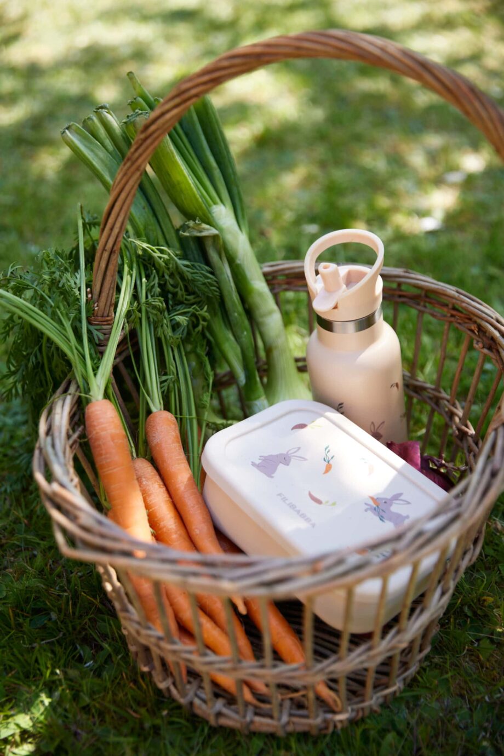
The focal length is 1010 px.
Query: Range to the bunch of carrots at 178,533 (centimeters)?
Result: 73.6
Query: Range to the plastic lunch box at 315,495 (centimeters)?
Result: 69.9
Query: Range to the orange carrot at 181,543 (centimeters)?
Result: 73.2
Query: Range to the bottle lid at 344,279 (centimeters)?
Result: 77.6
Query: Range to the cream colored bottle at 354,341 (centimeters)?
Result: 75.7
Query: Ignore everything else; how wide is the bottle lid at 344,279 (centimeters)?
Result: 5.6
